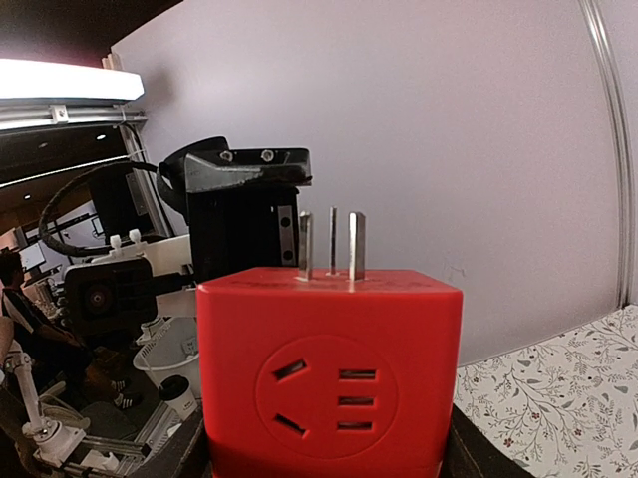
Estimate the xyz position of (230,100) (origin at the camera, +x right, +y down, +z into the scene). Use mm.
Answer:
(-176, -270, 616)

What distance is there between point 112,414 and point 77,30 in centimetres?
229.3

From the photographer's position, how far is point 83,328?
0.455 feet

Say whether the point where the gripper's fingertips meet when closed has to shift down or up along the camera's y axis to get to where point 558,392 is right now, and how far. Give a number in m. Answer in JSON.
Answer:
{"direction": "down", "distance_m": 0.241}

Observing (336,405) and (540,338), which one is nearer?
(336,405)

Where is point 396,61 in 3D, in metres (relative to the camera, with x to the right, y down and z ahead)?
(0.139, -0.325, 0.560)

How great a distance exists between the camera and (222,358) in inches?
2.70

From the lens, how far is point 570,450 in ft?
1.204

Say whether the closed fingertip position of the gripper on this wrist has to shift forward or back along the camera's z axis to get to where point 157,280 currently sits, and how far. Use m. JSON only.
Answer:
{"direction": "forward", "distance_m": 0.079}

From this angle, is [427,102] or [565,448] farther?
[427,102]

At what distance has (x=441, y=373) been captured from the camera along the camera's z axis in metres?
0.067

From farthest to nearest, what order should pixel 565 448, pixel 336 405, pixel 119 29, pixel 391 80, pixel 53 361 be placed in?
pixel 53 361 → pixel 119 29 → pixel 391 80 → pixel 565 448 → pixel 336 405

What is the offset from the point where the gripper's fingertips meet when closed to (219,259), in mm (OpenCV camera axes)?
(-56, -41, 86)

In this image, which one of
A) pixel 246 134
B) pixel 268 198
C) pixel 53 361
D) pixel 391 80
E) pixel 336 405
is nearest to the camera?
pixel 336 405

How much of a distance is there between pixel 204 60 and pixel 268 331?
2.247ft

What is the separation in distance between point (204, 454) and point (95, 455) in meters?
0.981

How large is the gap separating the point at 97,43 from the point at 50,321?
2063mm

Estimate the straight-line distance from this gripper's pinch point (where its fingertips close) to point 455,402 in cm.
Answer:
62.2

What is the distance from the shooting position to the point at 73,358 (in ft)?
6.588

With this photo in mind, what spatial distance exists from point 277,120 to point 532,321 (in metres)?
0.718

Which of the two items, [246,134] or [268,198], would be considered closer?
[268,198]

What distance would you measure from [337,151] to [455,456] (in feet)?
1.960

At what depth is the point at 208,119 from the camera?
2.073 ft

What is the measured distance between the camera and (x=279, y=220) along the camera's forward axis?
0.655 feet

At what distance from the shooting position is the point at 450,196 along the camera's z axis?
2.046 feet

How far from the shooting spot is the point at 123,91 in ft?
1.695

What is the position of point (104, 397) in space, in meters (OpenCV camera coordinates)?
(-1.657, 1.230, 2.040)
